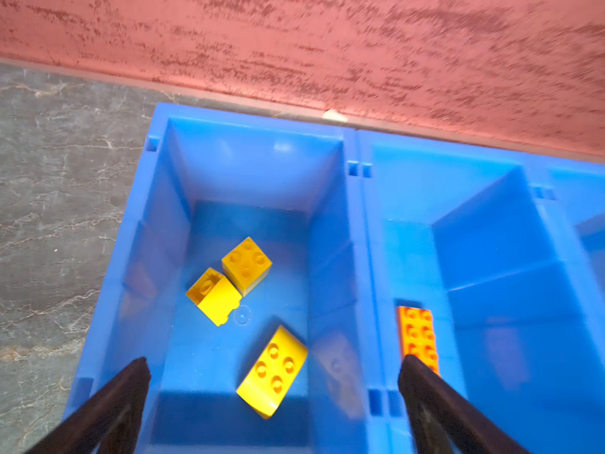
Prompt: From the tips of the fingers, how far forward along the approach axis is the yellow brick at (245,263)? Reply in plain English.
Response: To be level with the yellow brick at (245,263), the gripper must still advance 122 mm.

Prompt: how to center the jaws on the yellow lego at (265,385)? left or right, up or down, how much
Reply in plain English.
Response: Lining the jaws up with the yellow lego at (265,385) requires a translation of 5 mm to the left and 109 mm down.

Prompt: Tell me if the blue container at (497,238) is further right than the fingers. Reply YES or NO.
Response: YES

Prompt: For alignment with the yellow brick at (245,263), is a left correction of the hand required? Reply YES or NO.
Response: YES

Prompt: Measured only along the gripper's pointing direction, how far away from the fingertips is the blue container at (497,238)? Reply in plain English.
Response: Along the tool axis, the blue container at (497,238) sits beyond the tool tip by 132 mm.

